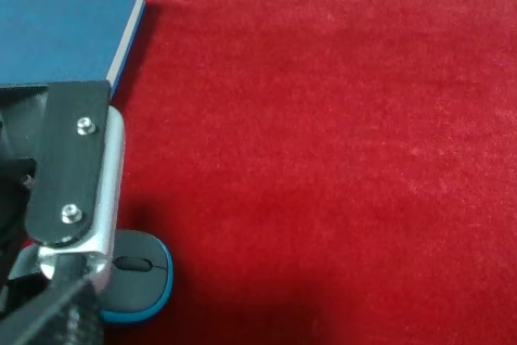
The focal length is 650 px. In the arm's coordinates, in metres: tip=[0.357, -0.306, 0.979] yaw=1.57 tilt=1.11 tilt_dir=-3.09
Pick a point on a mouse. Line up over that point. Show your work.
Mouse: at (140, 288)
Where the gripper would land: below the picture
Offset right in the picture ≈ -0.130 m
Offset up in the picture ≈ 0.129 m
Picture right, in the arm's axes = (cos(yaw), sin(yaw)) = (cos(1.57), sin(1.57)) = (0.001, 1.000)
Picture up, in the arm's axes = (-sin(yaw), cos(yaw)) = (-1.000, 0.001)
Move = offset right × picture right + offset up × picture up = -0.130 × (0.001, 1.000) + 0.129 × (-1.000, 0.001) = (-0.129, -0.130) m
Target = tip + move = (0.357, -0.306) + (-0.129, -0.130) = (0.228, -0.436) m
Distance to move = √((-0.129)² + (-0.130)²) = 0.183 m
Lined up before moving (within 0.02 m)? 0.183 ≥ 0.02, so no
